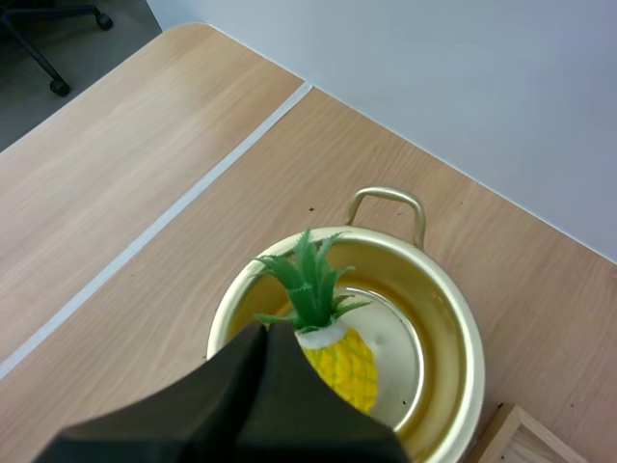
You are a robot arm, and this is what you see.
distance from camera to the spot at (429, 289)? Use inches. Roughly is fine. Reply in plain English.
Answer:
10 in or so.
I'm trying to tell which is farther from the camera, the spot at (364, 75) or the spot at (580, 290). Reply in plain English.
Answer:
Probably the spot at (364, 75).
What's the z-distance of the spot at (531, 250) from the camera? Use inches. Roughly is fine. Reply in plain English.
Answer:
That's 12 in.
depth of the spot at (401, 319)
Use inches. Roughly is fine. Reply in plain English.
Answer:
Somewhere near 11 in.
